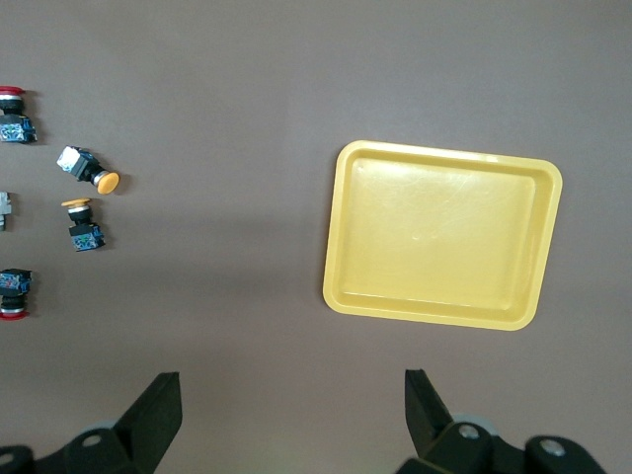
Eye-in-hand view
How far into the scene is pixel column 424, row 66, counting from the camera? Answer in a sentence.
In camera coordinates, pixel column 424, row 66 has a depth of 21.9 inches.
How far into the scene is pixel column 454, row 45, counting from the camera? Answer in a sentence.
In camera coordinates, pixel column 454, row 45 has a depth of 21.7 inches.
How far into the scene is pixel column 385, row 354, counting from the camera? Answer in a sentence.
In camera coordinates, pixel column 385, row 354 has a depth of 24.9 inches.
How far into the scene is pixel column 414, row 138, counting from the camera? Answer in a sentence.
In camera coordinates, pixel column 414, row 138 has a depth of 22.6 inches.
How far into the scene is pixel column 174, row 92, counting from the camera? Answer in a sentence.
In camera coordinates, pixel column 174, row 92 has a depth of 22.4 inches.
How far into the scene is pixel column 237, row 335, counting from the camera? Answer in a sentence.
In camera coordinates, pixel column 237, row 335 has a depth of 24.9 inches.
